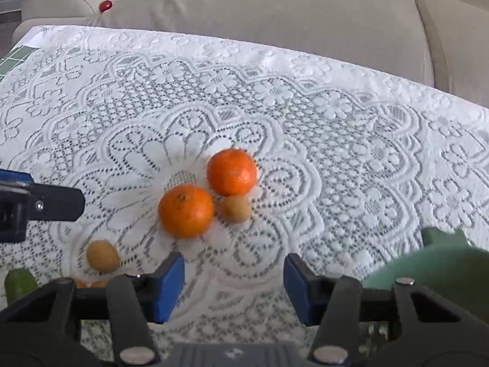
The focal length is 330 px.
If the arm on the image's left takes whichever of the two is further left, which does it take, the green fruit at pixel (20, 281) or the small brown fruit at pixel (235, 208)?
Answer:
The green fruit
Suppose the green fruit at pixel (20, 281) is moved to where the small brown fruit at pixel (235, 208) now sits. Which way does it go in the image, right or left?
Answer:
Right
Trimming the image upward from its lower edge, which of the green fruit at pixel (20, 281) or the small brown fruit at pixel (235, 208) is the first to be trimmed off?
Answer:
The green fruit
